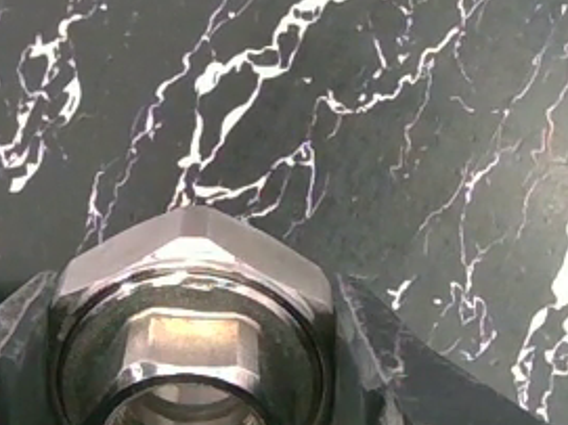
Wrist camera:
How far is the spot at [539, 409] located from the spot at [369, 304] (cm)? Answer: 34.0 cm
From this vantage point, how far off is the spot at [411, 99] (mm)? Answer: 476 mm
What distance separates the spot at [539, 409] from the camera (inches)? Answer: 17.3 in
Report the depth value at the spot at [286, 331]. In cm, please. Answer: 12.2 cm
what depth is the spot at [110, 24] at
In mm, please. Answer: 534 mm
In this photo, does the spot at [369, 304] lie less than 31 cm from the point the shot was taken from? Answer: Yes
